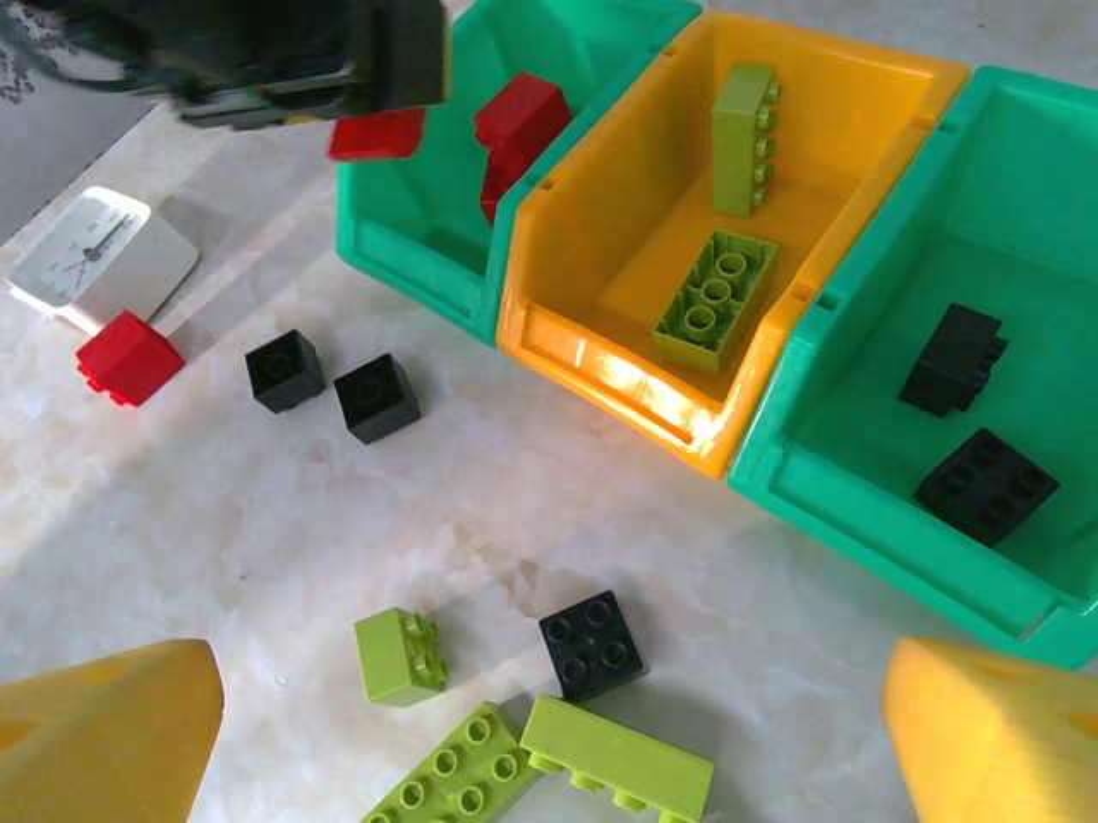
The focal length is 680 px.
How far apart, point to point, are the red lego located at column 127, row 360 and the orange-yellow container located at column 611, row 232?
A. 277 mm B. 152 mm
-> A
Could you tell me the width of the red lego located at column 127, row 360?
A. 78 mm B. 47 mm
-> B
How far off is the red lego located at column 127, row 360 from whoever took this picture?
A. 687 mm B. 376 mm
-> B
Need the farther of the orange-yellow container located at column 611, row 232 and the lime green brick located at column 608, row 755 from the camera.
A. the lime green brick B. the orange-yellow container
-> B
